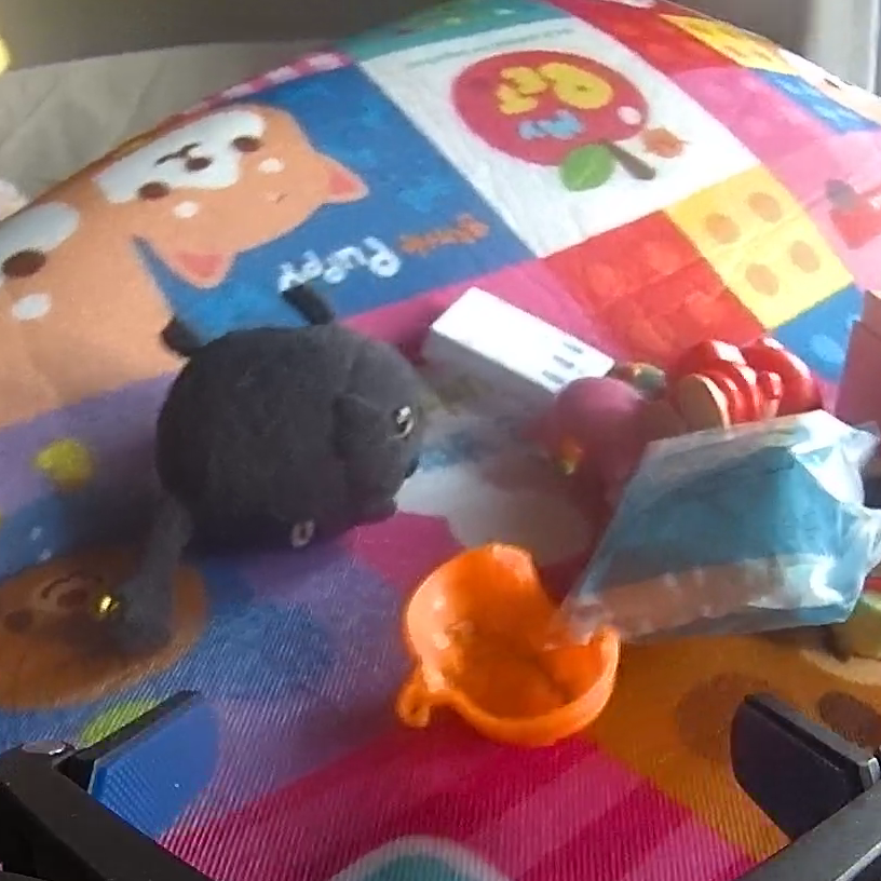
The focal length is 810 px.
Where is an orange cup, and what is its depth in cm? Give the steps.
Location: (506, 655)
Opposite edges: (400, 625), (618, 664)
Size in the image = sqrt((618 - 400)**2 + (664 - 625)**2) = 221 px
Actual size ~ 5.4 cm
Depth = focal length * actual size / size in the image = 810 * 5.4 / 221 = 19.8 cm
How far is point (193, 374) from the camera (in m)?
0.241
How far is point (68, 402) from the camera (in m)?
0.288
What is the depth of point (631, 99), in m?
0.490
